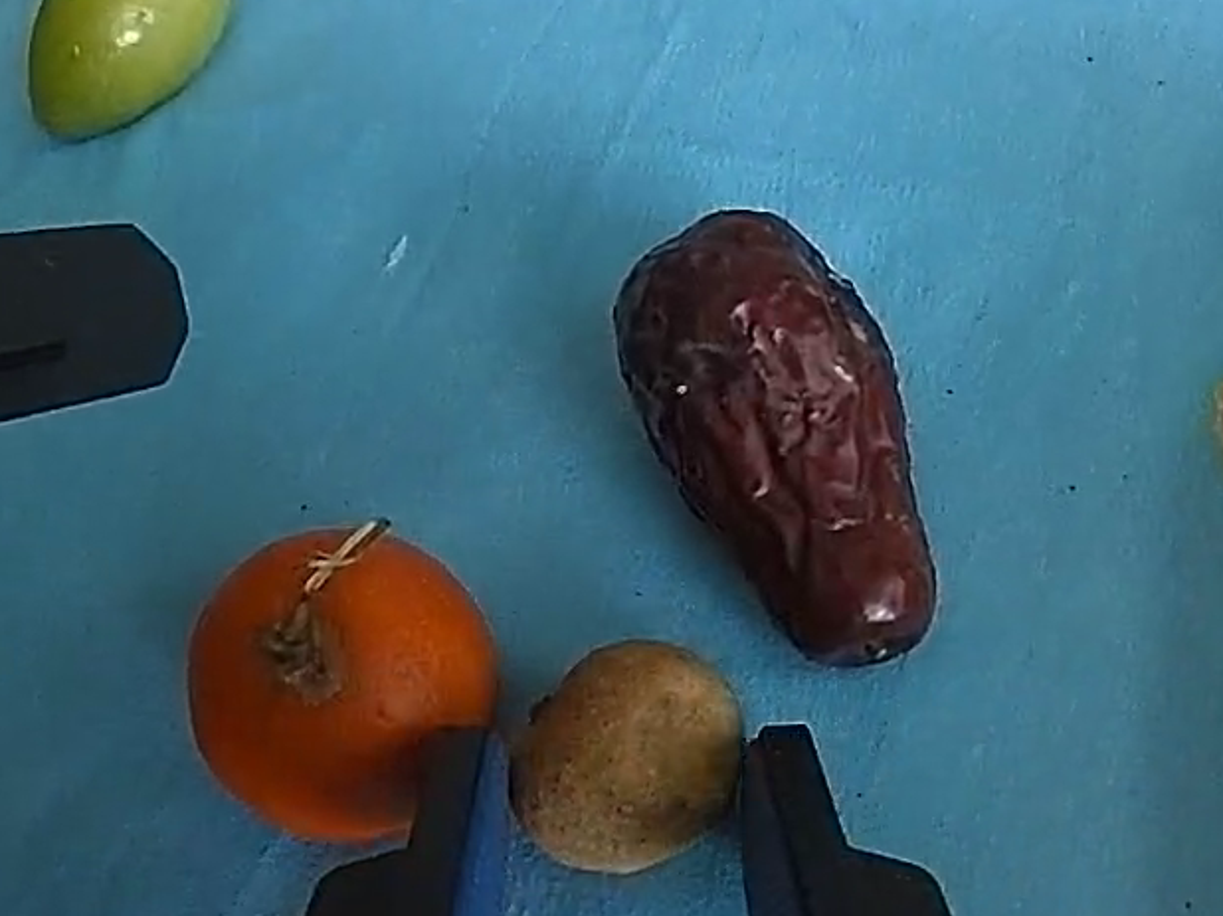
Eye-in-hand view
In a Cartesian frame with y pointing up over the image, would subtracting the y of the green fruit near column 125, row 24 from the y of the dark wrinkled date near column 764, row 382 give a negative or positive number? negative
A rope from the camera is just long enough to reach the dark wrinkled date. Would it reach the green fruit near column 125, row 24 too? no
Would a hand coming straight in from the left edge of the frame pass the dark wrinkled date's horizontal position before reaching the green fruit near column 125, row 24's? no
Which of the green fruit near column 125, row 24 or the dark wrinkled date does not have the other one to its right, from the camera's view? the dark wrinkled date
